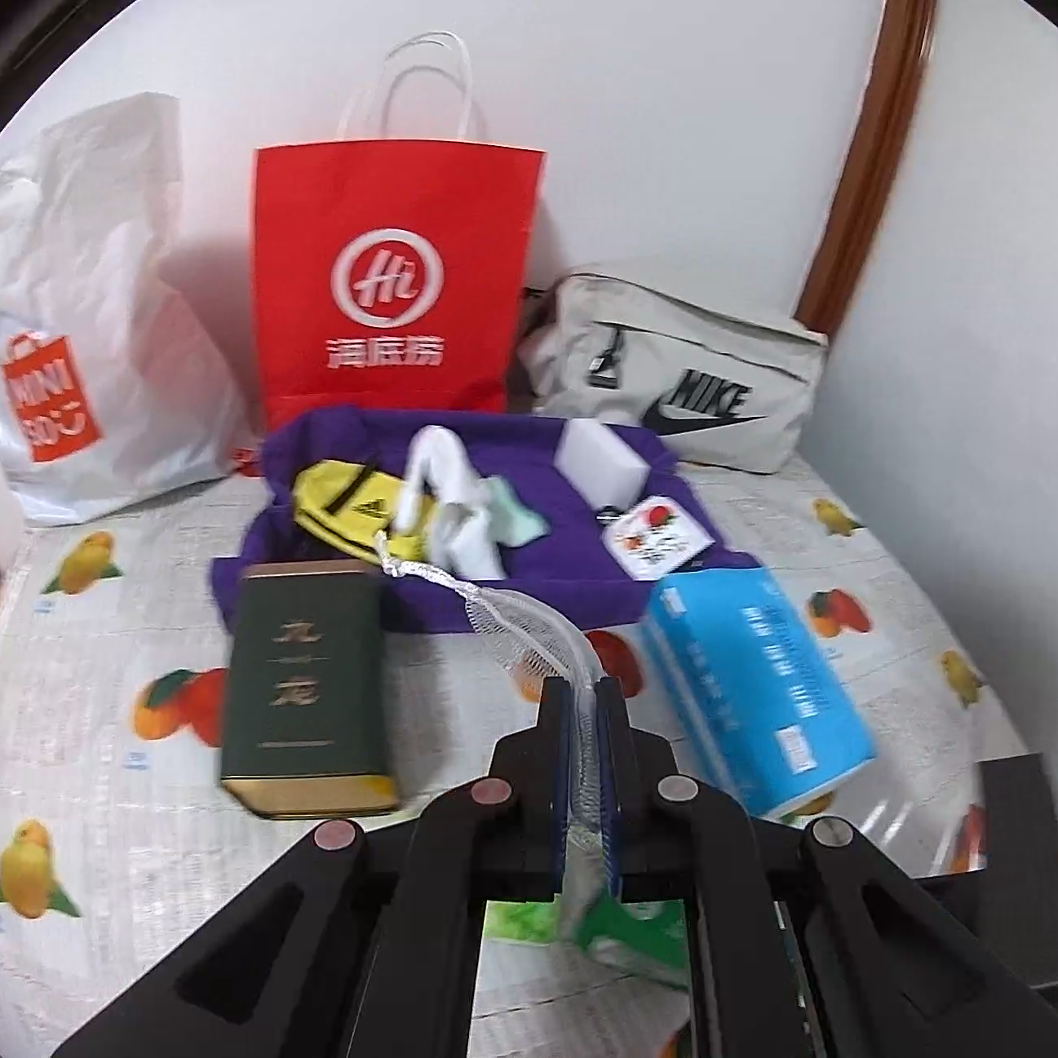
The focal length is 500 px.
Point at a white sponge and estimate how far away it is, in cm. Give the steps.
Position in the image: (599, 462)
Edge pixels: (574, 488), (622, 440)
Apparent span = √((622 - 574)² + (488 - 440)²) = 68 px
Real span ≈ 5.9 cm
Distance = focal length × real span / apparent span = 500 × 5.9 / 68 = 43.4 cm
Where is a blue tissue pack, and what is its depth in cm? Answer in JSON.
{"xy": [750, 692], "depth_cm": 25.3}
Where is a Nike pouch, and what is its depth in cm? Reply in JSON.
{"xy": [676, 380], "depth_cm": 46.1}
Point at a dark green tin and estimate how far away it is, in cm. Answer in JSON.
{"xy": [306, 692], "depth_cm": 18.9}
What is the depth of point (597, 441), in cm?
40.5
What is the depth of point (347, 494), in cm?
33.3
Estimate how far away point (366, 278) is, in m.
0.319
